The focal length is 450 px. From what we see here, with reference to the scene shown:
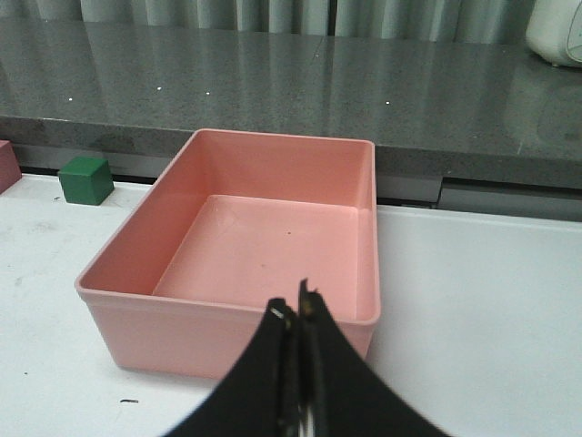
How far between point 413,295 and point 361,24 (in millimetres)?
838

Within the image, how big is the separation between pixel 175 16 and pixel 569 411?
1170mm

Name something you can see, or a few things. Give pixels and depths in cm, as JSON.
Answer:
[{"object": "bin", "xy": [118, 304], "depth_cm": 34.8}]

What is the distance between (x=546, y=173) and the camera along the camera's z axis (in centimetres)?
57.9

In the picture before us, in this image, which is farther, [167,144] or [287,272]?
[167,144]

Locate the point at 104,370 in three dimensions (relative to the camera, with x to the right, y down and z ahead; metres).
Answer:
(-0.166, 0.146, 0.407)

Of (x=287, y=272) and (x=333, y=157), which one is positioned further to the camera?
(x=333, y=157)

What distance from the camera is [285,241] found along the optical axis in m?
0.56

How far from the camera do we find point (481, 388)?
15.61 inches

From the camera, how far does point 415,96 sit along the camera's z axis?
757mm

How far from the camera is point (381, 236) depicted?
1.893 ft

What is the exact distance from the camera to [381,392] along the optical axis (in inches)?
2.84

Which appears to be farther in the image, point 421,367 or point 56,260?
point 56,260

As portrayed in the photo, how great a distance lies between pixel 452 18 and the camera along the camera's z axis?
1.07m

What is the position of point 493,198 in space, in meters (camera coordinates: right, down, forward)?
(0.282, -0.014, 0.621)

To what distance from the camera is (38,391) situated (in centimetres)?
38.8

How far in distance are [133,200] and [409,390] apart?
17.44 inches

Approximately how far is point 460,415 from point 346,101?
50.1 cm
